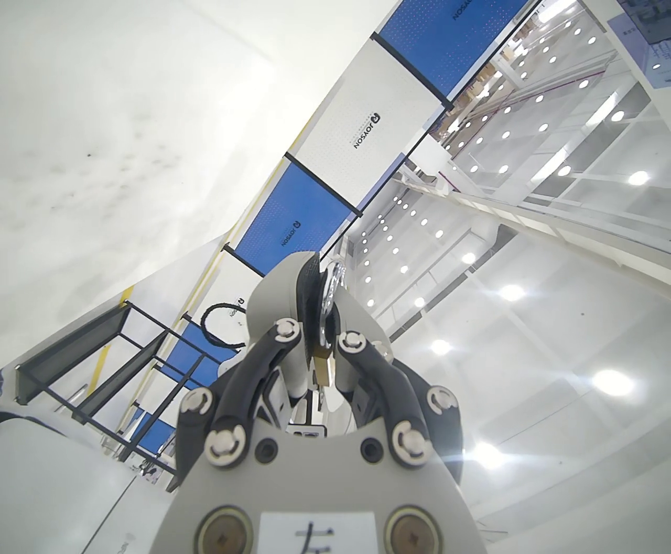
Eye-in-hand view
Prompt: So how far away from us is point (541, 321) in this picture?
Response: 391.0 cm

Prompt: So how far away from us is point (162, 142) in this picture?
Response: 19.2 cm

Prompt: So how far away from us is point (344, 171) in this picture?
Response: 264.7 cm

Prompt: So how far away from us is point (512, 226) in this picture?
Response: 498.4 cm

